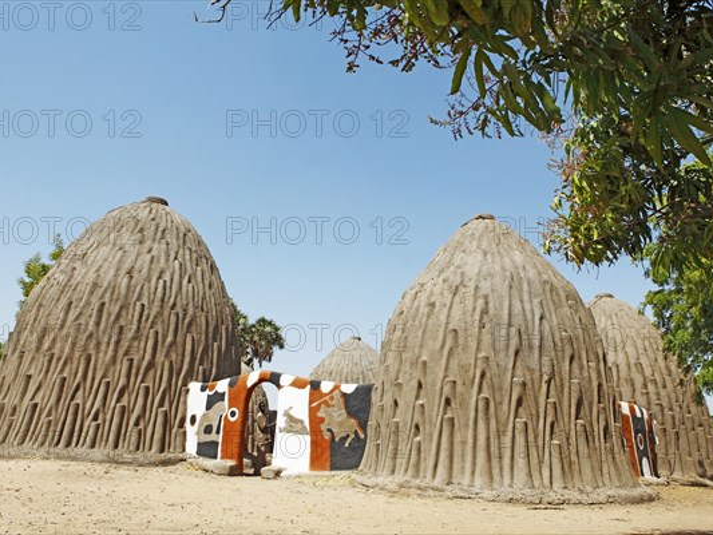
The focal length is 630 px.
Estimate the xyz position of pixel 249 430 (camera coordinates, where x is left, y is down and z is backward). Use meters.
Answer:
(3.58, 5.44, -21.02)

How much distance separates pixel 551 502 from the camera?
11379mm

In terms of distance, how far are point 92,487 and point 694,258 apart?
10.9 meters

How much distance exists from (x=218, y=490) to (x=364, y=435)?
423cm

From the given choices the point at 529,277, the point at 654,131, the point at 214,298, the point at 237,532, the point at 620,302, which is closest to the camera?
the point at 654,131

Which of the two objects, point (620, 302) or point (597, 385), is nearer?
point (597, 385)

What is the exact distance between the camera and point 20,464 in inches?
557

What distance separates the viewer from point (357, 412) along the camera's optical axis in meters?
15.6

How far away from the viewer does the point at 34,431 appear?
16.4m

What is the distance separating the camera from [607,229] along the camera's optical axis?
6.90 metres

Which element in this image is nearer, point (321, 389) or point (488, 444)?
point (488, 444)

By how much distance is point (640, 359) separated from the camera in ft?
68.2

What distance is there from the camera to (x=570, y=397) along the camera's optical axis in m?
12.5

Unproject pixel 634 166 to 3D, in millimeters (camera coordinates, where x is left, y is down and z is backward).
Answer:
(-3015, -1094, -6809)

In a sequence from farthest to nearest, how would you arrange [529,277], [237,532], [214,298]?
[214,298]
[529,277]
[237,532]

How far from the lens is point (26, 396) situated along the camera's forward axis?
16.9 metres

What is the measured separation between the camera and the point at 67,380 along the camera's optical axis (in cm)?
1680

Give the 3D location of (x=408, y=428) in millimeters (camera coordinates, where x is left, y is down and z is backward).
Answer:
(-1073, 3317, -12928)

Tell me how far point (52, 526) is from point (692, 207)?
27.1 ft

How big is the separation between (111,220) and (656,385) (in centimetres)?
1827

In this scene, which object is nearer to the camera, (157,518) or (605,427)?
(157,518)

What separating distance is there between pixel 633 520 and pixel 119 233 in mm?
15734

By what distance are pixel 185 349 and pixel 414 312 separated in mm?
7371
